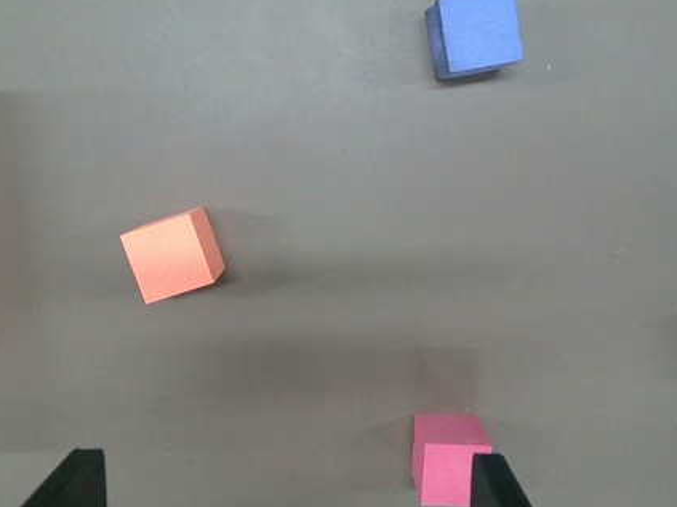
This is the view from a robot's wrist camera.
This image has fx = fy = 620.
Q: Align with the blue block at 472,24: left or right?
A: right
Q: With 70 centimetres more along my pointing direction, would I still be short of the blue block at 472,24? (yes/no)
A: no
